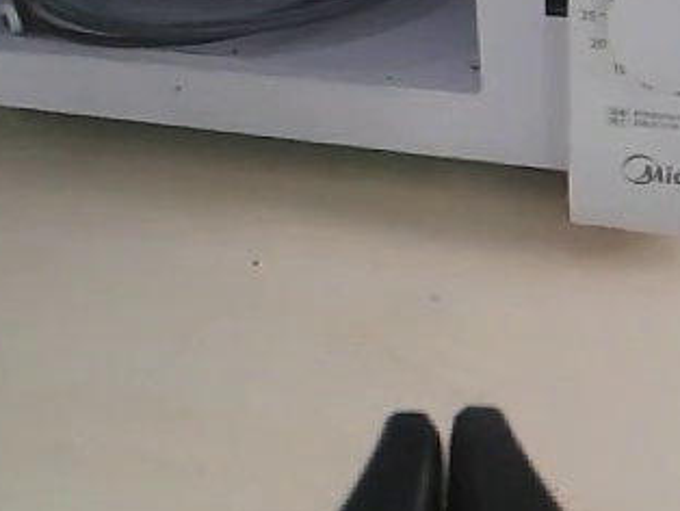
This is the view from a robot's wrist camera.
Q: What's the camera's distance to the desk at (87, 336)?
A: 406 mm
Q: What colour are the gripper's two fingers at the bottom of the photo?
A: The gripper's fingers are black.
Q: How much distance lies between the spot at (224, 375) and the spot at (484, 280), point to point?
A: 100 mm
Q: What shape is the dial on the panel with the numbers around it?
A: The dial looks round.
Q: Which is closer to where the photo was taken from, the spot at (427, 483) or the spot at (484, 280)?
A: the spot at (427, 483)
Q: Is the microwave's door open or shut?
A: It looks shut, with only the lower part of the door in view.
